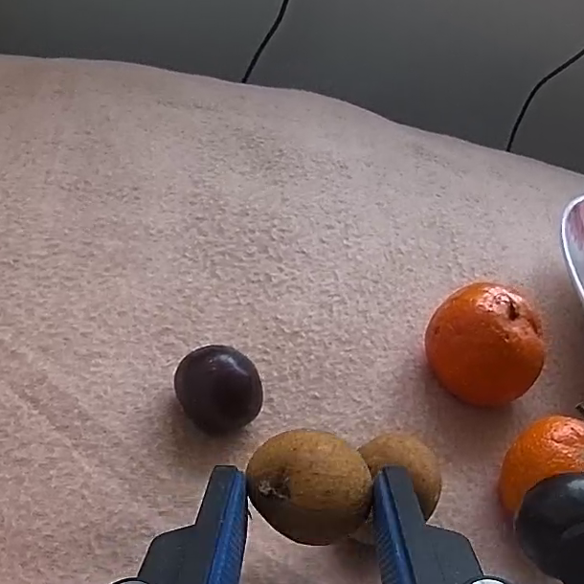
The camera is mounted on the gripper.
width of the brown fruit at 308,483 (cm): 2.6
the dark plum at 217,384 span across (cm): 2.2
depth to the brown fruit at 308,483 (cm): 11.5
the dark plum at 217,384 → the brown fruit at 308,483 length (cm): 4.6
